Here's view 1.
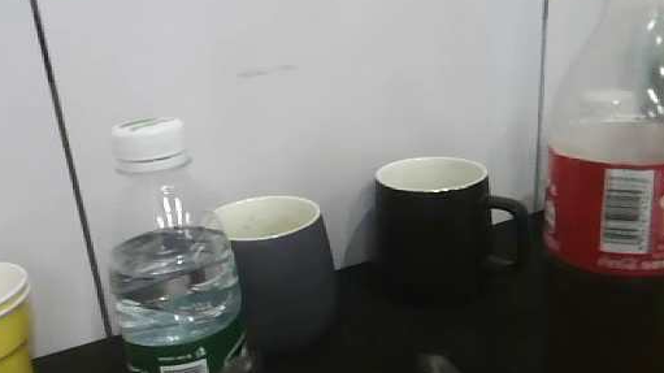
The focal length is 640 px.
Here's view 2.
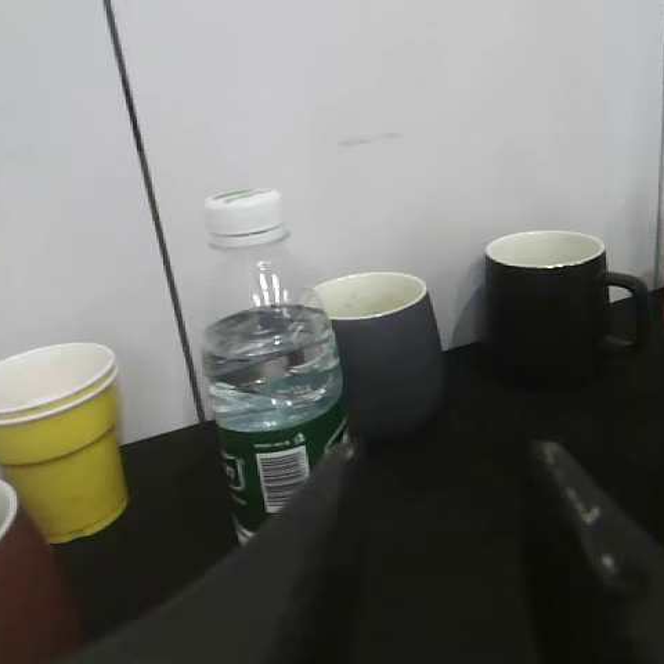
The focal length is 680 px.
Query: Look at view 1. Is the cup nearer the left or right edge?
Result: right
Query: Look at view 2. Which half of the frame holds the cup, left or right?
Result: right
